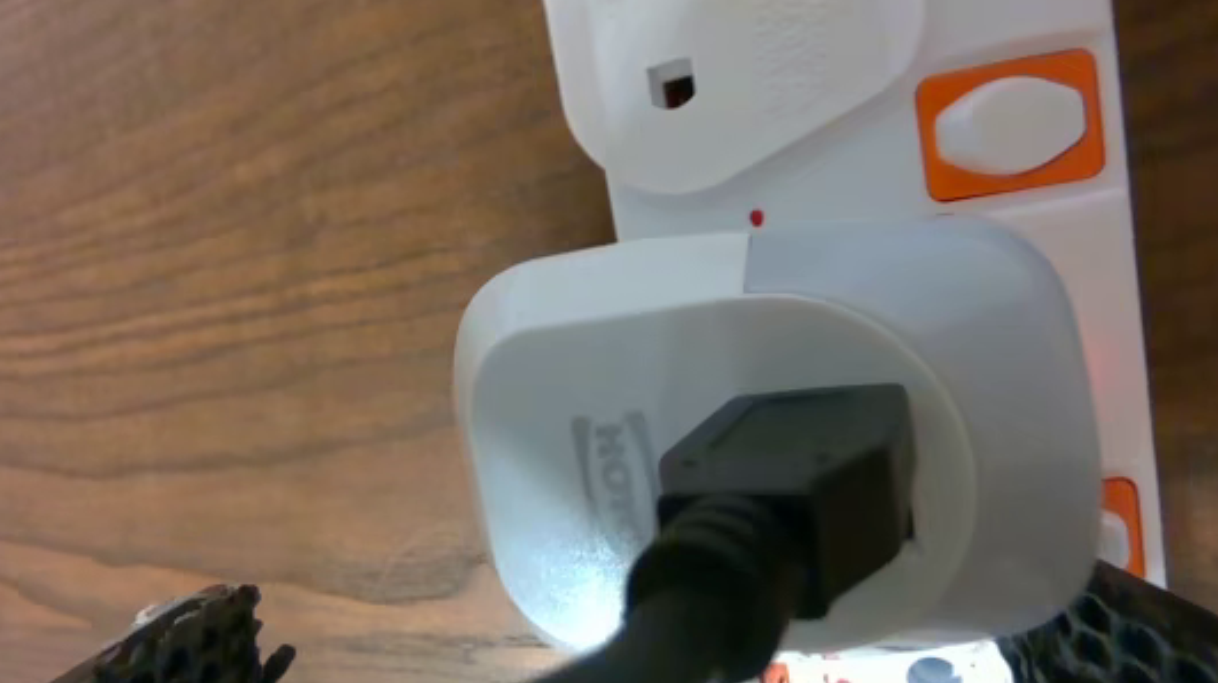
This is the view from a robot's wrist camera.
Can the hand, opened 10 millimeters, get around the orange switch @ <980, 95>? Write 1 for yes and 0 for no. 0
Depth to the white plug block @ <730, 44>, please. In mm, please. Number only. 98
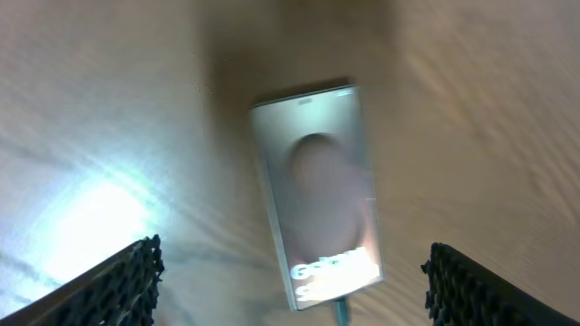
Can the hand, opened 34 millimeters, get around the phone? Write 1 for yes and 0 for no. 0
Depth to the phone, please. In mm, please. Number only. 229
